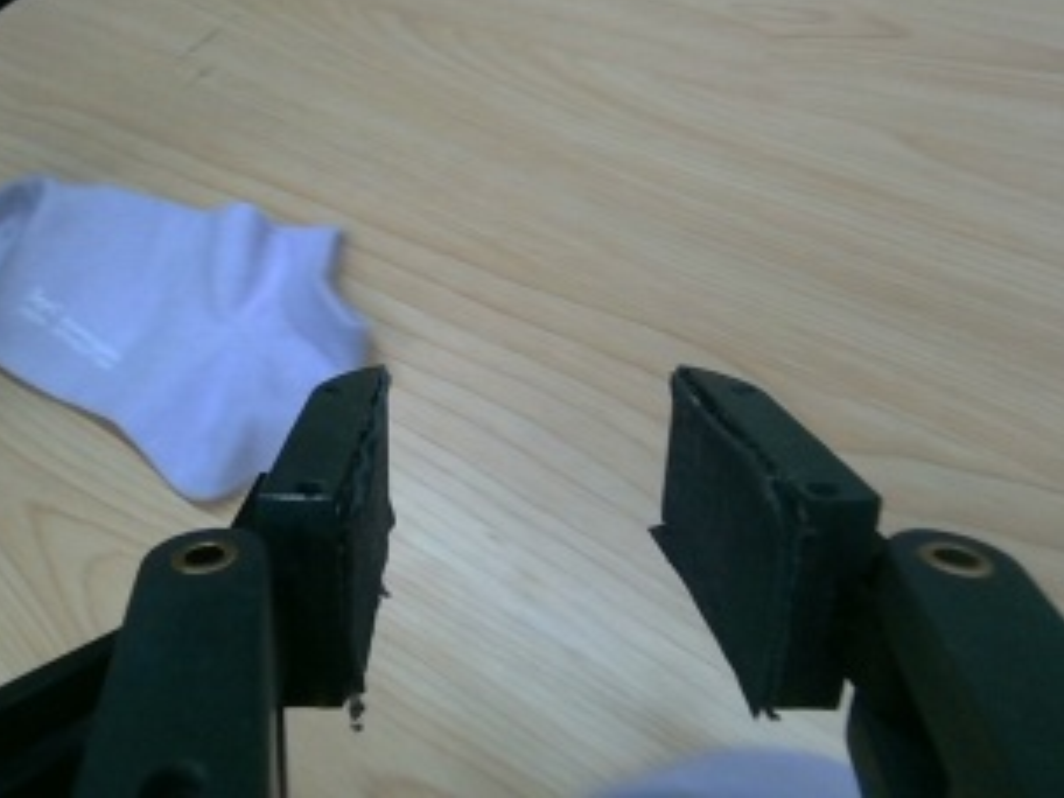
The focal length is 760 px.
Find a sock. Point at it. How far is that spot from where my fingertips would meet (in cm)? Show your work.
Where the fingertips would meet: at (524, 421), depth ~ 11.2 cm
Sock: at (145, 316), depth ~ 24.3 cm
Ahead = object depth - fingertip depth = 24.3 - 11.2 = 13.1 cm
Right of the fingertips ~ -11.1 cm
Down from the fingertips ~ -2.6 cm
Distance = sqrt(ahead**2 + right**2 + down**2) = sqrt(13.1**2 + (-11.1)**2 + (-2.6)**2) = 17.4 cm
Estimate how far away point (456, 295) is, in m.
0.227
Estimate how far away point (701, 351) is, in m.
0.199
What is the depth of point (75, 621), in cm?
19.1
